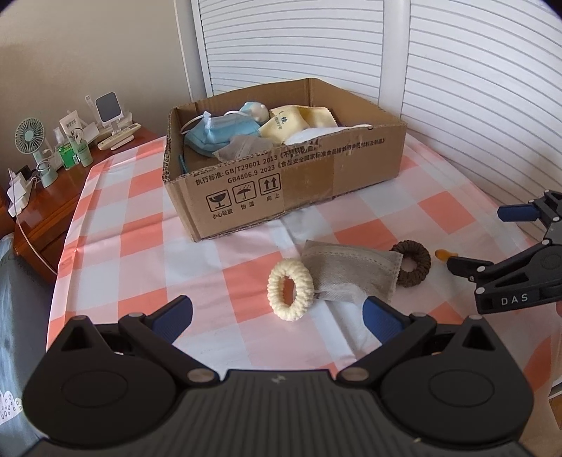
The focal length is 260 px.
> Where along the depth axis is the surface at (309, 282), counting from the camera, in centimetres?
Approximately 18.1 centimetres.
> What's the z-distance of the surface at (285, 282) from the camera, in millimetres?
Approximately 209 millimetres.
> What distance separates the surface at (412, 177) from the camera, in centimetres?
Approximately 30.0 centimetres.
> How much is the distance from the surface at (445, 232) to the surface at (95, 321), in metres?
Approximately 0.365 metres.
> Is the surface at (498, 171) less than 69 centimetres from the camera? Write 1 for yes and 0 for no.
1
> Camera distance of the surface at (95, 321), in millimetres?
Approximately 198 millimetres.
